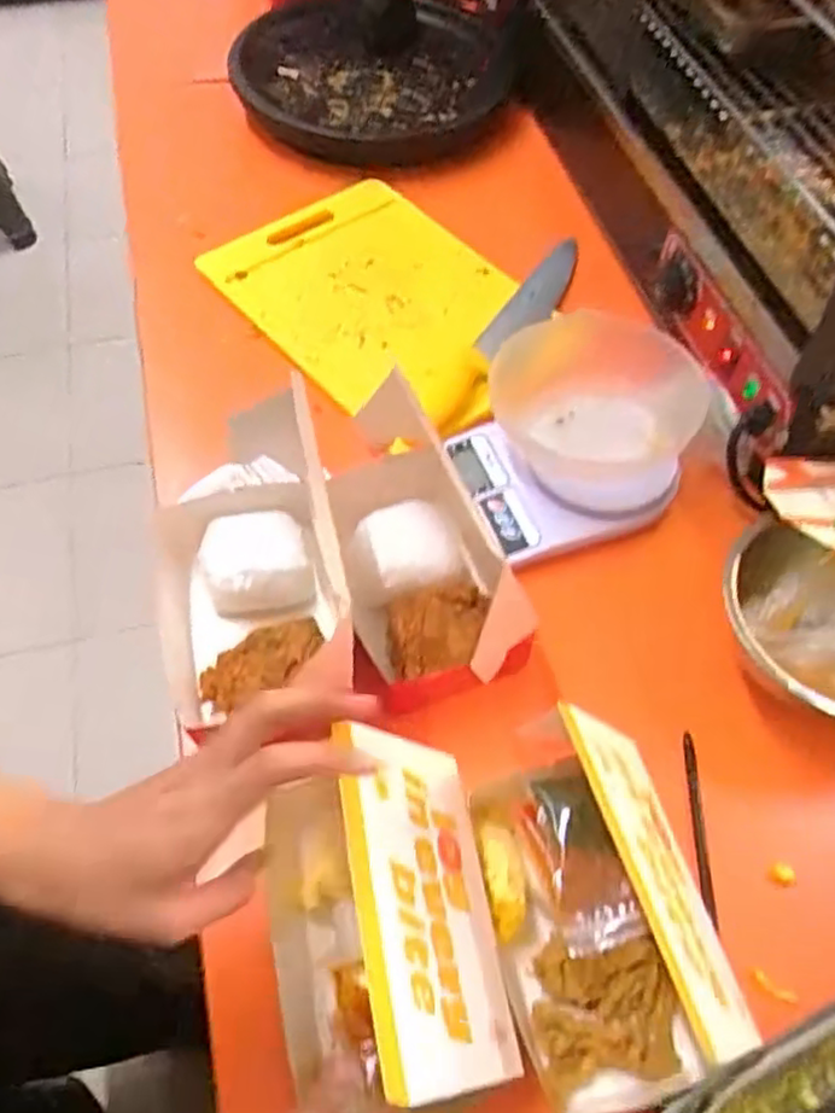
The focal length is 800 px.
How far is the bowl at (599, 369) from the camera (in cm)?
69.2
